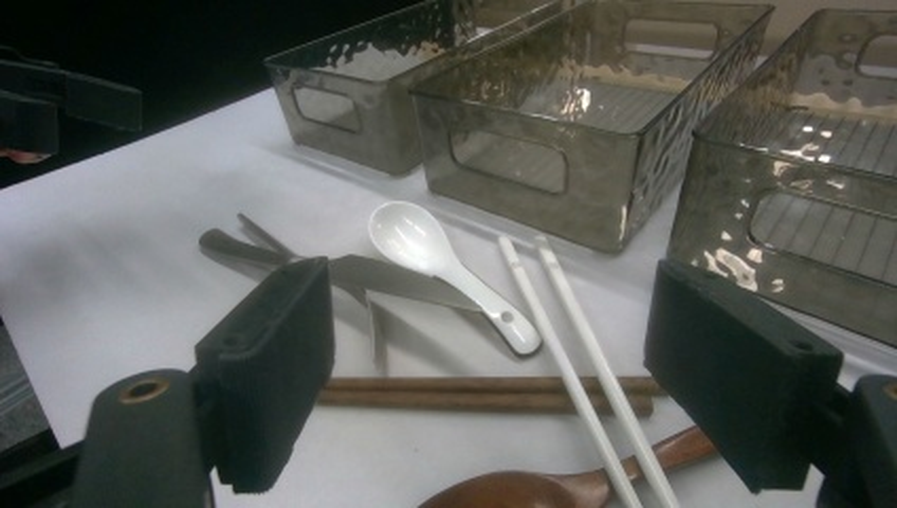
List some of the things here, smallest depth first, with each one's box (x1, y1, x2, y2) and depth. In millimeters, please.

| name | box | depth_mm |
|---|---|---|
| gray transparent plastic bin | [669, 11, 897, 345] | 191 |
| brown wooden chopstick | [317, 387, 654, 417] | 205 |
| gray transparent plastic bin | [410, 2, 772, 252] | 230 |
| metal knife | [199, 216, 482, 313] | 240 |
| white spoon | [368, 201, 542, 356] | 281 |
| gray transparent plastic bin | [264, 0, 571, 176] | 347 |

